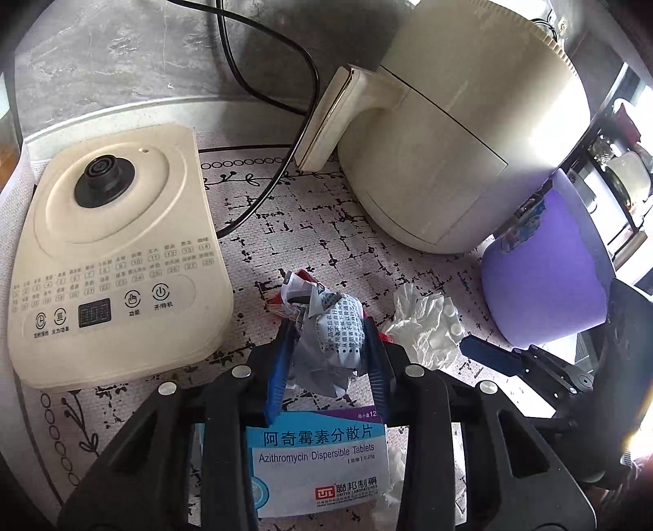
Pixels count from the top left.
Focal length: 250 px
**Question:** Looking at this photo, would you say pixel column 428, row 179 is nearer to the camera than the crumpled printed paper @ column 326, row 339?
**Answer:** no

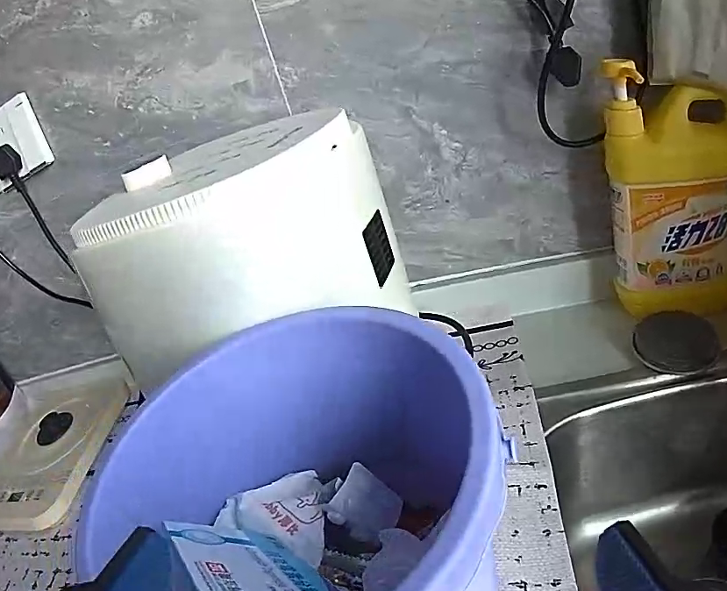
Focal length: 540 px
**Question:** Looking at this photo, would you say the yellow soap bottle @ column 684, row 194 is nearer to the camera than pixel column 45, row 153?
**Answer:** yes

